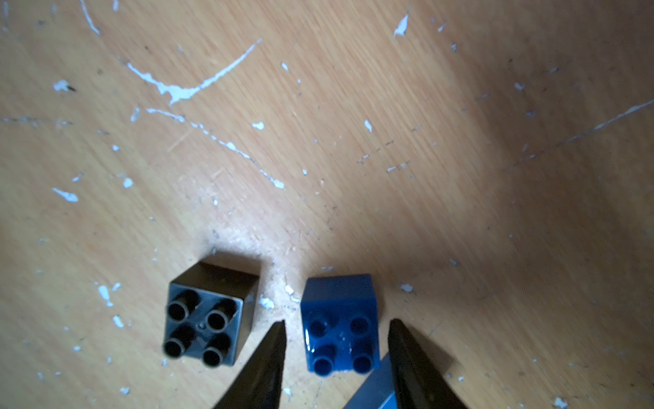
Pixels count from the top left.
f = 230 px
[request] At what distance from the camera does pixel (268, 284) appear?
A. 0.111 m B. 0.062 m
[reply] A
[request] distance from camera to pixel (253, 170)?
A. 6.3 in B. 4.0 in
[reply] B
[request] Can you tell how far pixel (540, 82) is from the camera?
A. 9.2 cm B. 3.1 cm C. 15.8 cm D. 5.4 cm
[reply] A
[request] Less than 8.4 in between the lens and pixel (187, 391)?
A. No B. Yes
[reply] B
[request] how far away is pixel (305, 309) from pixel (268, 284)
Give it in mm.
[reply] 27 mm.
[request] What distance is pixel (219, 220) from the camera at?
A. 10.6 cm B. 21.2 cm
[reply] A
